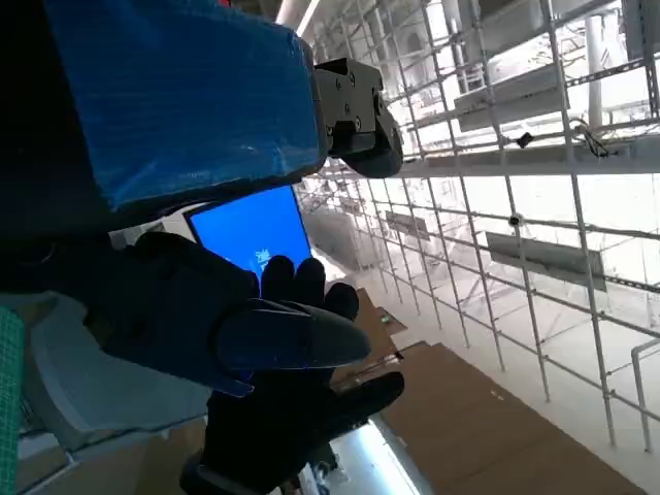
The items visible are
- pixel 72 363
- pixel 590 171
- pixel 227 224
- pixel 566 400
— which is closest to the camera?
pixel 72 363

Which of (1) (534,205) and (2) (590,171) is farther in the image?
(1) (534,205)

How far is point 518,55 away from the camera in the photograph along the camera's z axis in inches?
110.97

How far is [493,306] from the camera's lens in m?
4.011

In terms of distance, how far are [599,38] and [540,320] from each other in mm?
2186

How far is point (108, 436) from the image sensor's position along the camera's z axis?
1.067 metres

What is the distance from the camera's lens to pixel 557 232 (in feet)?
10.264

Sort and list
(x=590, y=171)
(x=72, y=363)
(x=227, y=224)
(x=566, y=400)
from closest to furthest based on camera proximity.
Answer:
(x=72, y=363) < (x=227, y=224) < (x=590, y=171) < (x=566, y=400)

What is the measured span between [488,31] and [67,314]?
322.1 centimetres

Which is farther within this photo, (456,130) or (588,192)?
(456,130)

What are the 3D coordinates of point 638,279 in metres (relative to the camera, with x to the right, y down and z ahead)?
(2.068, 0.199, 2.669)

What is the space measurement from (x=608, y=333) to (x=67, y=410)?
3.292 meters

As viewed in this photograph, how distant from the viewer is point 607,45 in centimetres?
232.5

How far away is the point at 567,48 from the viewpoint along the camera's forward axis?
8.174ft

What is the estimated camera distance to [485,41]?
3.014 meters

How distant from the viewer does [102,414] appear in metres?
1.008

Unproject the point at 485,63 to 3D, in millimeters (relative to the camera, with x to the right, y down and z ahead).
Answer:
(1193, -1425, 3061)

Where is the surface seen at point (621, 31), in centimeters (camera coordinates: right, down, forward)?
(163.5, -122.3, 224.1)

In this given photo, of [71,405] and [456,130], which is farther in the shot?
[456,130]

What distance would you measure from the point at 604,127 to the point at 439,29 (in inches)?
67.46

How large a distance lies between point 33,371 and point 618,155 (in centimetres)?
284.4

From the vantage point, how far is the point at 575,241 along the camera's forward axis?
2.996 metres

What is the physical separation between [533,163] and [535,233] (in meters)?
0.680
